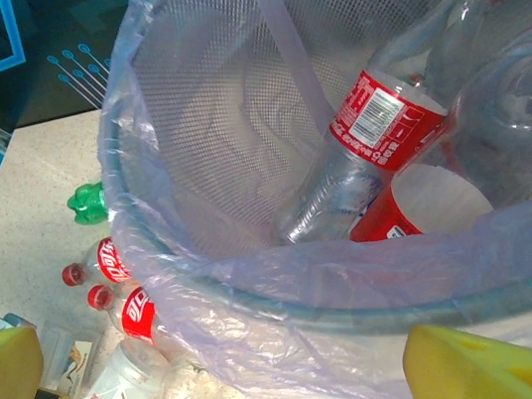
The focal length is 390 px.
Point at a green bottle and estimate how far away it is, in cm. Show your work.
Pixel: (85, 202)
Edges: (83, 185), (90, 224)
Apparent size = sqrt((90 - 83)^2 + (224 - 185)^2) = 40 px
Physical size: about 5.8 cm
Distance = focal length * physical size / apparent size = 390 * 5.8 / 40 = 56.5 cm
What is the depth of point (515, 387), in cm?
6.2
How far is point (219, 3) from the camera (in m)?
0.257
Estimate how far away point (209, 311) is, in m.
0.142
